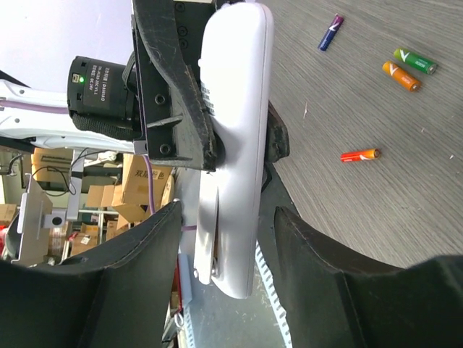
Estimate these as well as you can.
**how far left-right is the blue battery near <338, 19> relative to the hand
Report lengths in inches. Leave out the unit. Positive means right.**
5.2

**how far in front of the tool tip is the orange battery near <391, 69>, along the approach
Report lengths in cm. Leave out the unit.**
16.9

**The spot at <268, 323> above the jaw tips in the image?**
no

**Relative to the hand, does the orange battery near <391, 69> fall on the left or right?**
right

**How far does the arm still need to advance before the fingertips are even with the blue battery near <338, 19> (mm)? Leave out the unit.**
285

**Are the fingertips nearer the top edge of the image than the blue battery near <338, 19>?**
no

